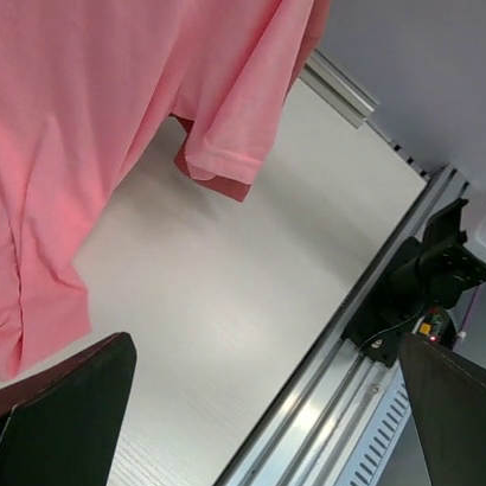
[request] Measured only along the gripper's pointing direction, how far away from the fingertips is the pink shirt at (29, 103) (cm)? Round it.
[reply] To be level with the pink shirt, the gripper must still advance 27 cm.
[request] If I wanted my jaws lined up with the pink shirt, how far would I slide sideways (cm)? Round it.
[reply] The side-to-side move that centers the gripper on the pink shirt is 20 cm left.
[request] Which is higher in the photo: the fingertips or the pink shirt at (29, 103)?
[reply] The pink shirt at (29, 103) is higher in the photo.
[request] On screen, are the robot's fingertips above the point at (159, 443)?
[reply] Yes.
